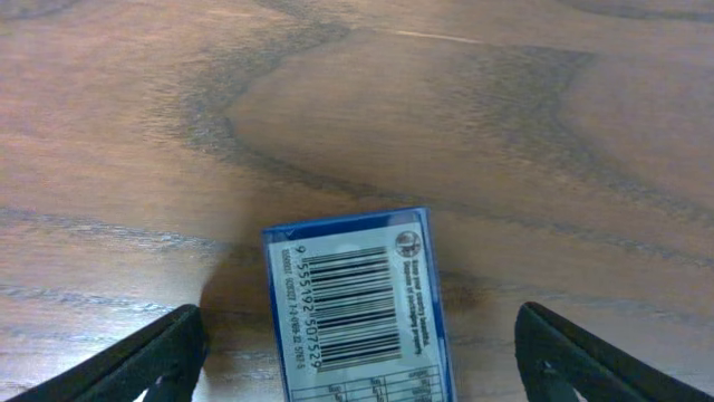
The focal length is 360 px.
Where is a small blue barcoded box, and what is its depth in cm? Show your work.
Location: (358, 302)
Edges: (274, 325), (441, 303)
Size in pixels = sqrt((441 - 274)^2 + (325 - 303)^2) = 168 px
Physical size: about 3.8 cm
Depth = focal length * physical size / size in pixels = 360 * 3.8 / 168 = 8.1 cm
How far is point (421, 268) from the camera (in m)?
0.08
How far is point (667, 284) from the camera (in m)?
0.11
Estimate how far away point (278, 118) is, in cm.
10.3
